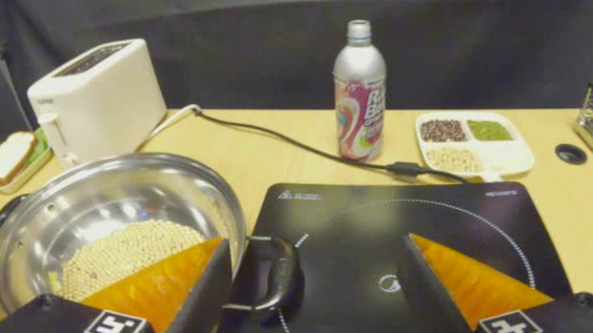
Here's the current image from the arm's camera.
<question>I'd like the distance from the camera to the induction cooktop seen at (360, 317).
[A] 21.8 cm
[B] 10.0 cm</question>
<answer>A</answer>
<question>Work out how far the surface at (323, 240) is from the camera's viewpoint.
[A] 28.2 cm
[B] 13.2 cm
[C] 60.2 cm</question>
<answer>A</answer>
<question>What's the camera's distance to the surface at (149, 106)?
[A] 53.5 cm
[B] 35.5 cm</question>
<answer>A</answer>
<question>I'd like the distance from the camera to the surface at (578, 205).
[A] 30.9 cm
[B] 14.5 cm</question>
<answer>A</answer>
<question>How far from the camera would you say the surface at (405, 321) is?
[A] 12.1 cm
[B] 20.9 cm
[C] 36.2 cm
[D] 7.0 cm</question>
<answer>B</answer>
<question>Quick one: depth of the surface at (46, 7)?
[A] 25.5 cm
[B] 123.5 cm
[C] 11.6 cm
[D] 56.2 cm</question>
<answer>D</answer>
<question>Figure out whether the surface at (436, 213) or the surface at (473, 308) is nearer the camera.
[A] the surface at (473, 308)
[B] the surface at (436, 213)</question>
<answer>A</answer>
<question>Checking: how far is the surface at (46, 7) from the induction cooktop seen at (360, 317)?
[A] 90.2 cm
[B] 54.7 cm</question>
<answer>A</answer>
